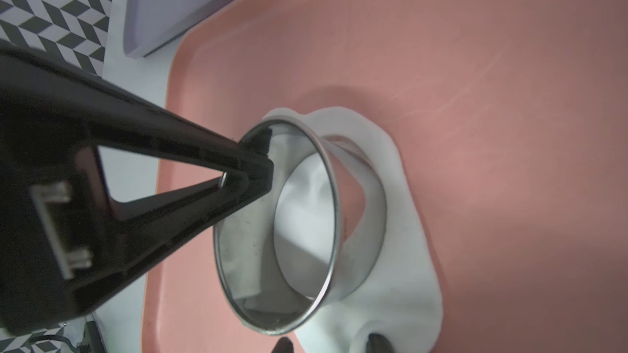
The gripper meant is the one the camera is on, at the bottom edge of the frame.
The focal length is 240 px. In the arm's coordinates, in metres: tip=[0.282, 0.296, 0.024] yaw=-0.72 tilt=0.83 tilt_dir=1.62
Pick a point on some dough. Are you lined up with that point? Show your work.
Dough: at (412, 241)
Where the gripper would land if lowered vertically: (333, 336)
Offset right in the image ≈ 0.032 m
Offset up in the image ≈ 0.038 m
Image right, in the arm's axes = (cos(yaw), sin(yaw)) = (cos(-0.72), sin(-0.72)) = (0.752, -0.659)
Image up, in the arm's axes = (-sin(yaw), cos(yaw)) = (0.659, 0.752)
Move = offset right × image right + offset up × image up = 0.032 × (0.752, -0.659) + 0.038 × (0.659, 0.752) = (0.049, 0.007) m
Goal = tip + move = (0.282, 0.296) + (0.049, 0.007) = (0.331, 0.303) m
Distance to move = √(0.049² + 0.007²) = 0.049 m
Lined up (within 0.02 m)? 0.049 ≥ 0.02, so no
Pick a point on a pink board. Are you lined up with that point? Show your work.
Pink board: at (514, 166)
Where the gripper would land if lowered vertically: (333, 336)
Offset right in the image ≈ 0.061 m
Offset up in the image ≈ 0.059 m
Image right, in the arm's axes = (cos(yaw), sin(yaw)) = (cos(-0.72), sin(-0.72)) = (0.752, -0.659)
Image up, in the arm's axes = (-sin(yaw), cos(yaw)) = (0.659, 0.752)
Move = offset right × image right + offset up × image up = 0.061 × (0.752, -0.659) + 0.059 × (0.659, 0.752) = (0.085, 0.004) m
Goal = tip + move = (0.282, 0.296) + (0.085, 0.004) = (0.367, 0.300) m
Distance to move = √(0.085² + 0.004²) = 0.085 m
Lined up (within 0.02 m)? 0.085 ≥ 0.02, so no
